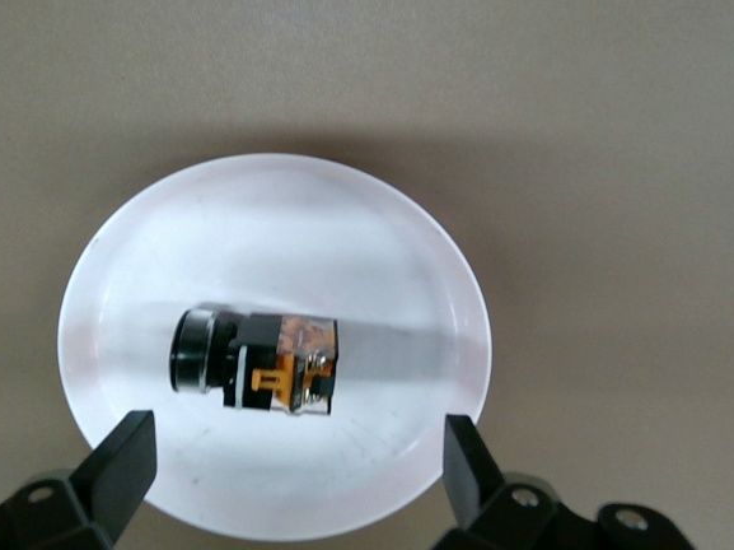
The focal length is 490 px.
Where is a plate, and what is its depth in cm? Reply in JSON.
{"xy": [263, 232], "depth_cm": 21.1}
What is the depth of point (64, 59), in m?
0.19
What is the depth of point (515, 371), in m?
0.23
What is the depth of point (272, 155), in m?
0.19
